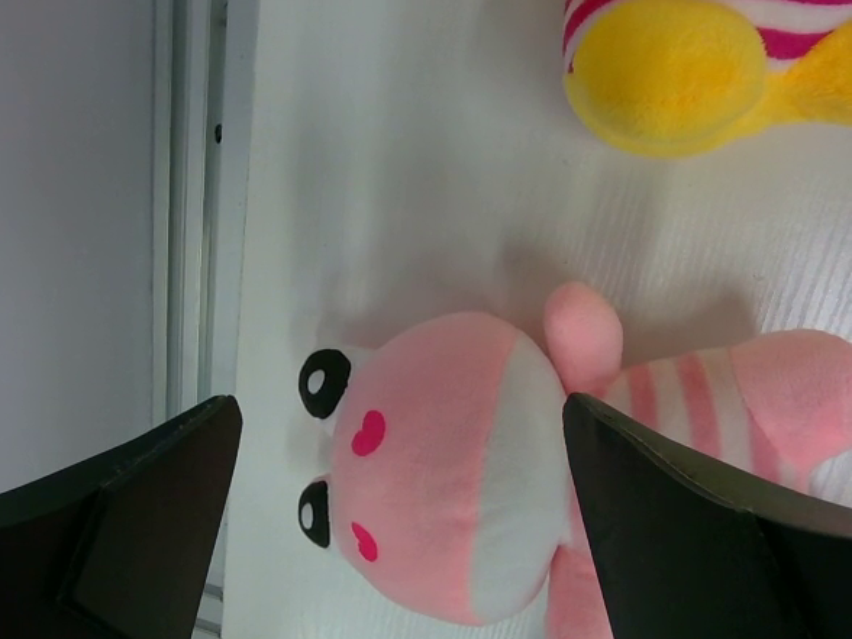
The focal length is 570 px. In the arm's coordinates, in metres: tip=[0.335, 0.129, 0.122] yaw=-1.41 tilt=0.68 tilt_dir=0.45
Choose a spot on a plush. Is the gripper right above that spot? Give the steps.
Plush: pixel (444, 496)
Going straight down, the gripper lands at: (431, 363)
Gap right in the image ≈ 0.008 m
Gap up in the image ≈ -0.038 m
Image right, in the arm's axes = (cos(yaw), sin(yaw)) = (cos(-1.41), sin(-1.41)) = (0.160, -0.987)
Image up, in the arm's axes = (-sin(yaw), cos(yaw)) = (0.987, 0.160)
Move = gap right × image right + gap up × image up = 0.008 × (0.160, -0.987) + (-0.038) × (0.987, 0.160) = (-0.036, -0.014) m
New position = tip + move = (0.335, 0.129) + (-0.036, -0.014) = (0.299, 0.115) m
Distance to move = √((-0.036)² + (-0.014)²) = 0.039 m
Lined up (within 0.02 m)? 0.039 ≥ 0.02, so no
